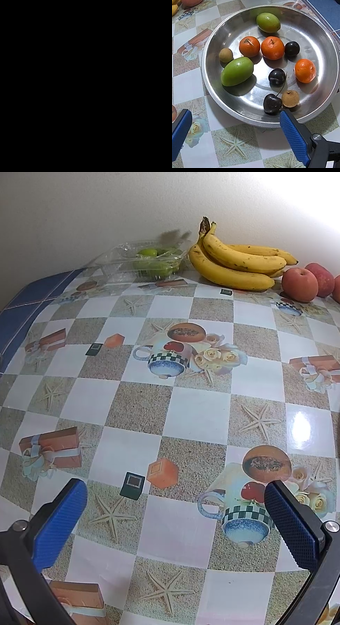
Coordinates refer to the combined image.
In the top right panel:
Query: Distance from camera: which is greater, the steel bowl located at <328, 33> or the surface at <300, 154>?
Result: steel bowl located at <328, 33>
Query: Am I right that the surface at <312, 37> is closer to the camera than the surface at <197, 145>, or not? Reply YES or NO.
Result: NO.
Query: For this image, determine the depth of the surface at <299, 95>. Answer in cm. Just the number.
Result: 19.8
